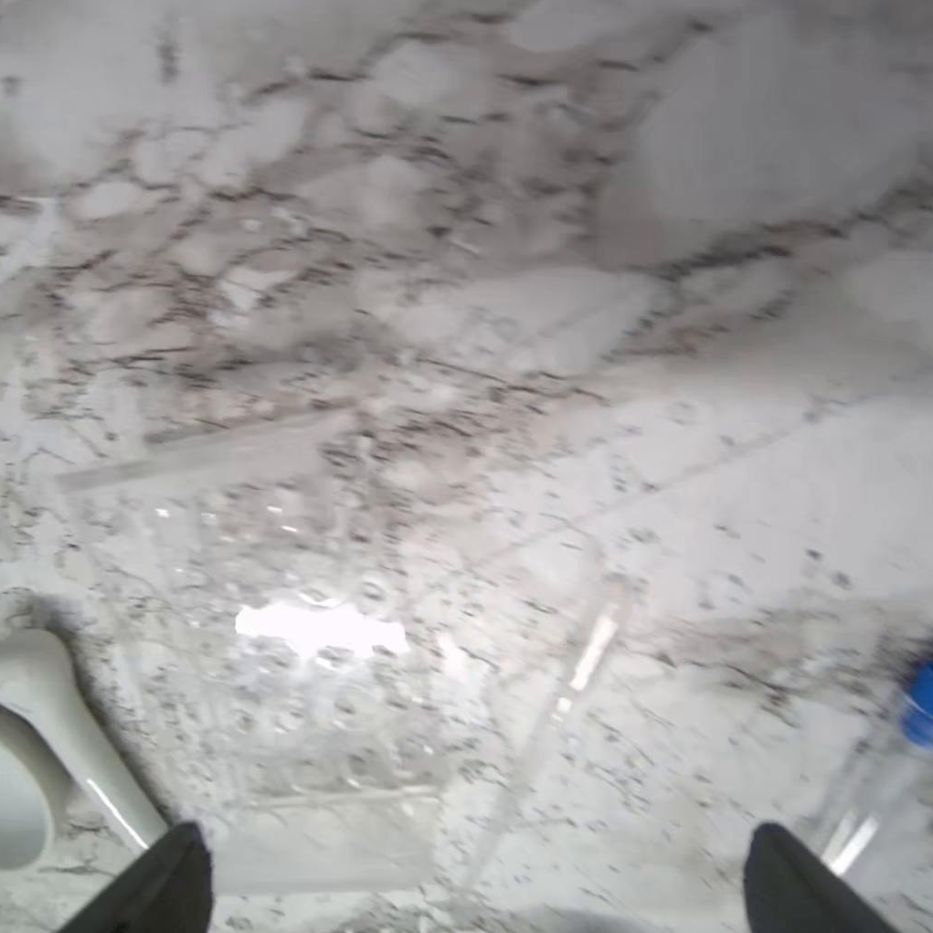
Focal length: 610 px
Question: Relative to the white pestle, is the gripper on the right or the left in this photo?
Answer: right

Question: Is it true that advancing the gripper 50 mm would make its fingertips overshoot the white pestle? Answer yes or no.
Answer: no

